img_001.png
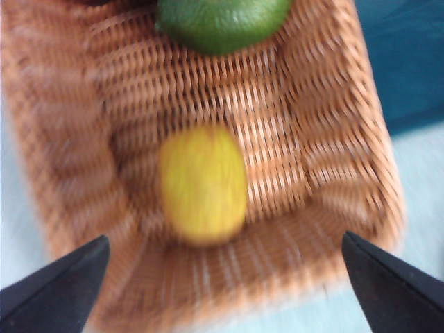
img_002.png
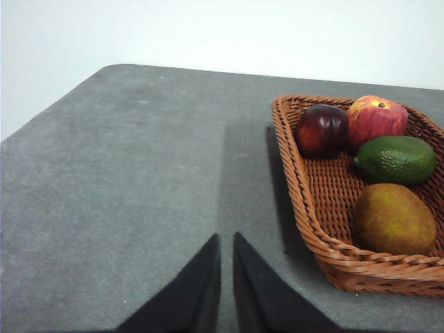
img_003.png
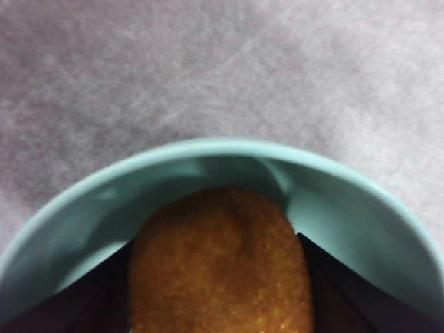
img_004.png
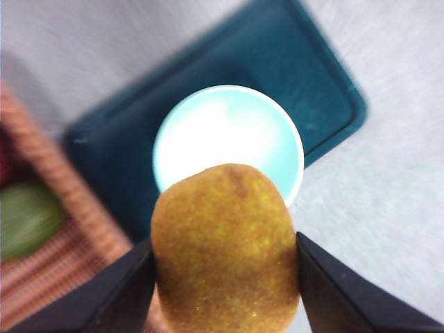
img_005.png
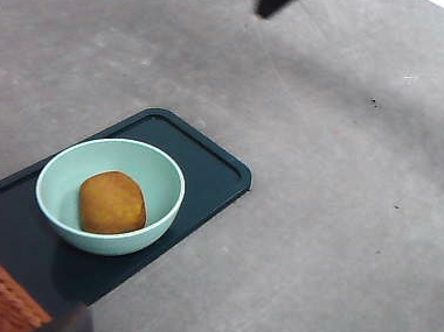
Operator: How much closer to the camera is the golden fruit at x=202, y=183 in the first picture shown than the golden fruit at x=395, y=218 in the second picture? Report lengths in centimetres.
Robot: 6.0 cm.
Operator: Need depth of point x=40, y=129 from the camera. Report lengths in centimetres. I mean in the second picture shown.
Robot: 43.0 cm.
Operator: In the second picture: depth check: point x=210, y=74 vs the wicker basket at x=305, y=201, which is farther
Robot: Point x=210, y=74.
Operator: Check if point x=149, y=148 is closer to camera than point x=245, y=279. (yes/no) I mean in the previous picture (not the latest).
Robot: No.
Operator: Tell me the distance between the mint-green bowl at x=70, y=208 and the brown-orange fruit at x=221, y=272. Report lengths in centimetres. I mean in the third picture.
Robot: 4.6 cm.
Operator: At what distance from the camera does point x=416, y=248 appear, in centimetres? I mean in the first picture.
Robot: 25.2 cm.
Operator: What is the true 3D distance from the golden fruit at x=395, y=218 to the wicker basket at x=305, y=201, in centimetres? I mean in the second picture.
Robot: 7.3 cm.
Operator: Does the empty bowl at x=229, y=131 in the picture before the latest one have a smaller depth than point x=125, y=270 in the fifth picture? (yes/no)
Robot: Yes.
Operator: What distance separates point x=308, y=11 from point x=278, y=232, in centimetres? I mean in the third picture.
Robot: 7.5 cm.
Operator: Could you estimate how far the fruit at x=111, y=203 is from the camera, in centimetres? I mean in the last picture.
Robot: 47.7 cm.
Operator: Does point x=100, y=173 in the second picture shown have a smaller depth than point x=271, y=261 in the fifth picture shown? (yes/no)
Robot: Yes.
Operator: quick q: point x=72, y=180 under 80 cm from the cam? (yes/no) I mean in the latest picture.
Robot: Yes.
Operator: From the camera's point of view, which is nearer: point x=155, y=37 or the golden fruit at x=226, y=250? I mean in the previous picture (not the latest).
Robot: The golden fruit at x=226, y=250.
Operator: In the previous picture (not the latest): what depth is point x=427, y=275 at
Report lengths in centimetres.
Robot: 33.0 cm.
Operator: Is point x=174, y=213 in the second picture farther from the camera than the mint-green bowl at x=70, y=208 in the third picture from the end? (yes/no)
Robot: Yes.
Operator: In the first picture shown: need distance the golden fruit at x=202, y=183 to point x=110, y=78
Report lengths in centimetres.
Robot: 10.8 cm.
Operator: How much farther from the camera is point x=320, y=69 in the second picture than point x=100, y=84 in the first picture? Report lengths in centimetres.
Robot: 48.2 cm.
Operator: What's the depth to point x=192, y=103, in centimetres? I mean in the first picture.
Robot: 23.0 cm.
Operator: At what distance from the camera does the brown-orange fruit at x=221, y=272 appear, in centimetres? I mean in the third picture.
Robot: 8.5 cm.
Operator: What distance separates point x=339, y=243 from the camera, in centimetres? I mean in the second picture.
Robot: 20.2 cm.
